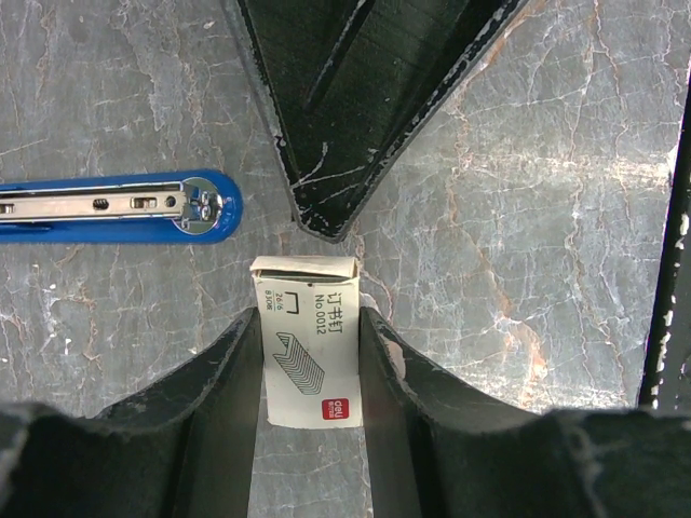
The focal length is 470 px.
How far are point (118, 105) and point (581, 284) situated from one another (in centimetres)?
24.8

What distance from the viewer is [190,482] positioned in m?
0.06

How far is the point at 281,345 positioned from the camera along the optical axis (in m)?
0.14

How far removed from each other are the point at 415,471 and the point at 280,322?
79 millimetres

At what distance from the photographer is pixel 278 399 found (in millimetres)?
148

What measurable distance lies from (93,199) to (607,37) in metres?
0.25

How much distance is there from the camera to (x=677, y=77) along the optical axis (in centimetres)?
21.1

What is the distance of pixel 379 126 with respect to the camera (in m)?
0.11

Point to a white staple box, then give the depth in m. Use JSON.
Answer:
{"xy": [310, 351], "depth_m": 0.141}

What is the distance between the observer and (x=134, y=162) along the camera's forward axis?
0.24 m

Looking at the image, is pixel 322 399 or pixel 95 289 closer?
pixel 322 399

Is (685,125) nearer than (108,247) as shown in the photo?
Yes

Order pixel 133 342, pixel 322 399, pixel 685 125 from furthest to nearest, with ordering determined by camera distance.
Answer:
pixel 133 342 > pixel 685 125 > pixel 322 399

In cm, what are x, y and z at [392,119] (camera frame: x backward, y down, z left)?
(-10.5, -3.1, -1.0)

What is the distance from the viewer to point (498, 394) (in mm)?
222

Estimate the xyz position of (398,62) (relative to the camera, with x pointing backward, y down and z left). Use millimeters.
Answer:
(-98, -41, -11)

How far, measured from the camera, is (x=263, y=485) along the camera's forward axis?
0.774 ft

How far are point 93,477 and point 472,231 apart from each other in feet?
0.66
